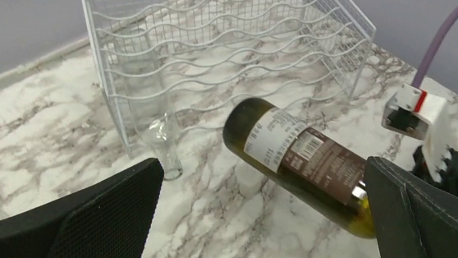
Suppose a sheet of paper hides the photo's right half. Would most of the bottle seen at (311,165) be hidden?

yes

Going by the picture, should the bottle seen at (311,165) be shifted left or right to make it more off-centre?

right

